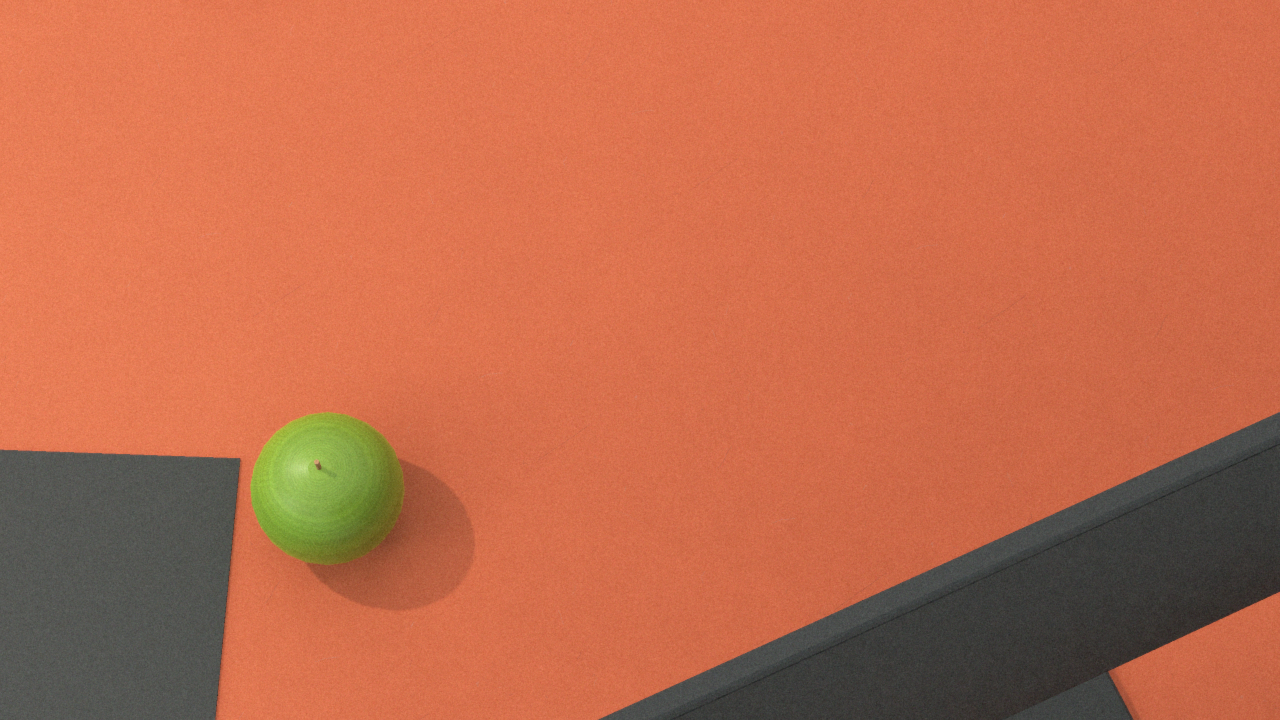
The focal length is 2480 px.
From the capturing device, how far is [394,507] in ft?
4.106

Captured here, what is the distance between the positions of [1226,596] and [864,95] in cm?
39.9

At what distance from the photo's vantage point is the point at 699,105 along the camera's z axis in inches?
54.18

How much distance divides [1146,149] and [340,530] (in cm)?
49.1

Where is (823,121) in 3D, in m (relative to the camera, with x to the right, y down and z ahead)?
(0.102, -0.132, 1.373)

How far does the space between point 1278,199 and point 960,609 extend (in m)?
0.599

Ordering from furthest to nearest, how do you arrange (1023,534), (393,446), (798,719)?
1. (393,446)
2. (798,719)
3. (1023,534)

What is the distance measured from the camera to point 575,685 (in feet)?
4.154

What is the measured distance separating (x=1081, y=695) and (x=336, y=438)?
0.397 metres

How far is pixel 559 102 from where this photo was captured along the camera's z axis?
1.377 meters

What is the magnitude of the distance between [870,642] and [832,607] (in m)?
0.464

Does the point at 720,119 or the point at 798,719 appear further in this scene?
the point at 720,119

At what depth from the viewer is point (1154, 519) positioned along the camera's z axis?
2.766ft

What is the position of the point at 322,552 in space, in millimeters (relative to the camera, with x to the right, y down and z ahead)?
(-159, 96, 1241)

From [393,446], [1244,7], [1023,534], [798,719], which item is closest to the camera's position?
[1023,534]

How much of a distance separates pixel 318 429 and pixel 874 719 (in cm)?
38.5

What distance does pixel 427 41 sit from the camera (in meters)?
1.390

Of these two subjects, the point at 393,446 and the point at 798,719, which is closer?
the point at 798,719

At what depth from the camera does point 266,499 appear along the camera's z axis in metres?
1.238

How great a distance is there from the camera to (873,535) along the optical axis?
129.3cm

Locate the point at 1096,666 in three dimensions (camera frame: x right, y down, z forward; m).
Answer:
(0.206, 0.139, 1.121)

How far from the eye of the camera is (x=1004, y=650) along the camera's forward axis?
96.0 cm
